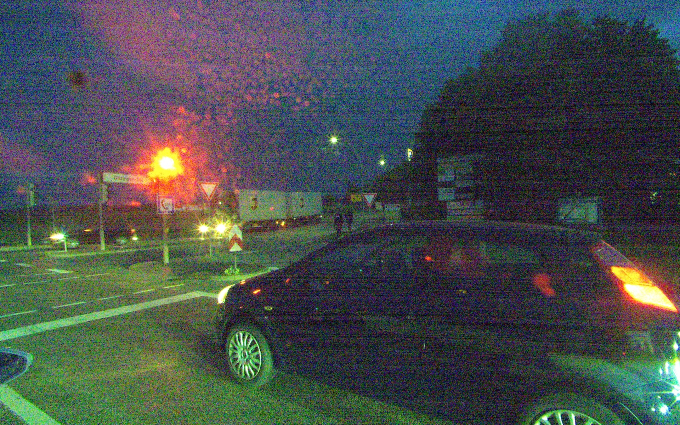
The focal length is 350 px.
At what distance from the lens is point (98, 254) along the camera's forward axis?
52.0ft

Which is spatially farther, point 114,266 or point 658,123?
point 658,123

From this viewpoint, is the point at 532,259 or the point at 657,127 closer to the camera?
the point at 532,259

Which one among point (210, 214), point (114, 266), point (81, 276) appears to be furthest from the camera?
point (210, 214)

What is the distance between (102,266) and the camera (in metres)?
11.8

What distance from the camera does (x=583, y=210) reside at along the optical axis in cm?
1889

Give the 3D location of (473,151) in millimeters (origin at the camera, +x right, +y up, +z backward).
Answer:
(9679, 4717, -25326)

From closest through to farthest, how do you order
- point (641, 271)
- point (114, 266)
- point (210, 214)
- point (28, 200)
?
point (641, 271), point (114, 266), point (28, 200), point (210, 214)

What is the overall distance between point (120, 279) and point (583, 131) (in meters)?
22.0

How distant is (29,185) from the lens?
21.0m

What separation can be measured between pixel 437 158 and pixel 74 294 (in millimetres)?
22494

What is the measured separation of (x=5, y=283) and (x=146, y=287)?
375 centimetres

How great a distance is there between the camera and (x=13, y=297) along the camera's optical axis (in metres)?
6.92

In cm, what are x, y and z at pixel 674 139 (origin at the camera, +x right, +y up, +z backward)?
(1622, 370, -1686)

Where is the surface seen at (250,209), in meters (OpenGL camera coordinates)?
(-8.35, 0.85, -32.38)

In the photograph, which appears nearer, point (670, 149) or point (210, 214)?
point (670, 149)

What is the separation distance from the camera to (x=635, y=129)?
1861 cm

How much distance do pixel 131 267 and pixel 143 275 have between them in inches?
76.6

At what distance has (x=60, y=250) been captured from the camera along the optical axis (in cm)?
1801

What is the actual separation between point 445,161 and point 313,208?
21.6 m

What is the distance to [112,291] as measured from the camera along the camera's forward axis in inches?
299

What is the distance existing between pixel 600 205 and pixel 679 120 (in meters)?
4.99

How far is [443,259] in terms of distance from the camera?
236cm
